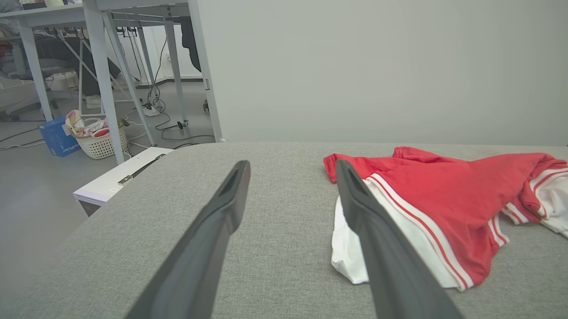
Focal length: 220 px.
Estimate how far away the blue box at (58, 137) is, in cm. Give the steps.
True size ≈ 20.4 cm
Edge pixels: (50, 121), (67, 154)
Apparent size = √((67 − 50)² + (154 − 121)²) = 37 px
Depth = focal length × true size / apparent size = 220 × 20.4 / 37 = 121.3 cm
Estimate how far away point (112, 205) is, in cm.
34.1
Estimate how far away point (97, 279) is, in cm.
22.1
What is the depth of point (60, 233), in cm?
74.6
